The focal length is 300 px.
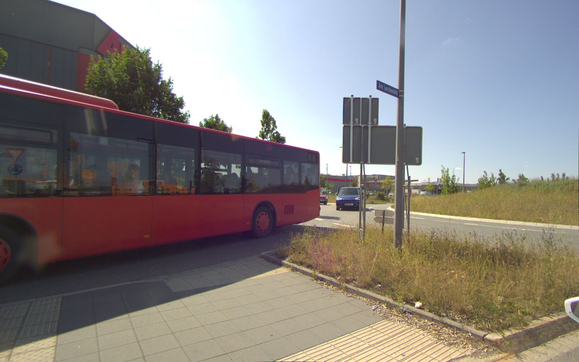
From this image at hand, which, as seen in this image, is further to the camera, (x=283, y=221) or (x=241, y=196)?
(x=283, y=221)

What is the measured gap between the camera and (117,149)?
6.33m

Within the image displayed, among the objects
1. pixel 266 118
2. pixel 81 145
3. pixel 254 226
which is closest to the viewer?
pixel 81 145

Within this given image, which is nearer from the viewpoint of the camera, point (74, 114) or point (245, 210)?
point (74, 114)

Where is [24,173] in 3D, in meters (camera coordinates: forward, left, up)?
(4.69, 4.22, 0.14)

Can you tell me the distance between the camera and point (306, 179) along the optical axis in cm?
1103

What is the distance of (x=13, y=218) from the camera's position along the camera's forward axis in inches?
182

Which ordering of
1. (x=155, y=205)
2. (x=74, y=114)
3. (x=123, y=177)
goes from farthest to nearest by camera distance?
(x=155, y=205), (x=123, y=177), (x=74, y=114)

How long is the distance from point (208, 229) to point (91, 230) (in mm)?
2518

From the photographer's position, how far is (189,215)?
6.68 metres

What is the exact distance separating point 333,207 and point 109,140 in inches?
647

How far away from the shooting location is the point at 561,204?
14.0 metres

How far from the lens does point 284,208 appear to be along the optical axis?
965 centimetres

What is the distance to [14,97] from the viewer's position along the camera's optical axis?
4312 millimetres

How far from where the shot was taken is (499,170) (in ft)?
202

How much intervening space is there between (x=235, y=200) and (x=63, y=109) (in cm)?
410

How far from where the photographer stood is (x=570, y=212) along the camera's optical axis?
12733 mm

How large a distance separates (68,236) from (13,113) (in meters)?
2.00

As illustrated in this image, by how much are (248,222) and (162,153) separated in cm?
316

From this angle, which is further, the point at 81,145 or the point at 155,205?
the point at 81,145

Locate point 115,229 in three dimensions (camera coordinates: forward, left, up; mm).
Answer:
(5397, 3212, -808)

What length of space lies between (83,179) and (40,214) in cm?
174

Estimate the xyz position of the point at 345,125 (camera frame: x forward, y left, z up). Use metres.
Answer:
(7.14, -1.29, 1.34)
